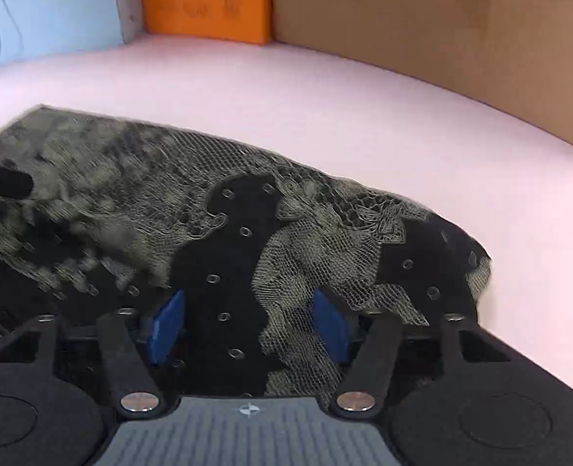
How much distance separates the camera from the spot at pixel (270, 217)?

Roughly 0.194 metres

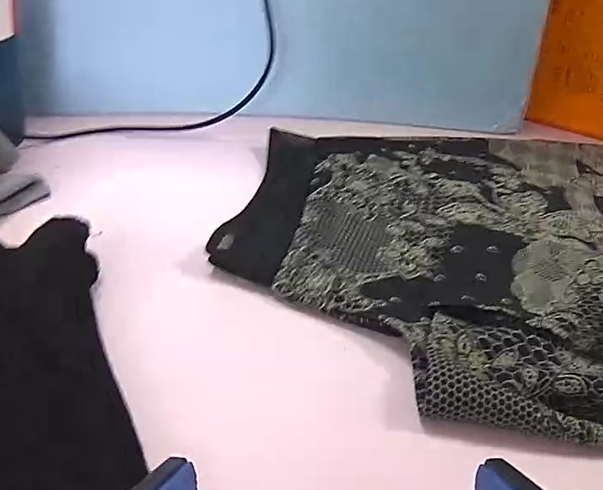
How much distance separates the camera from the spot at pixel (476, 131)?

Roughly 0.484 metres

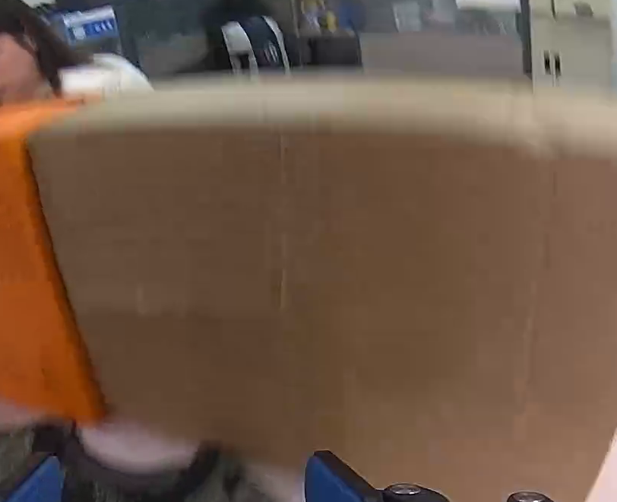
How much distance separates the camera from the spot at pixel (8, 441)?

Roughly 0.466 metres

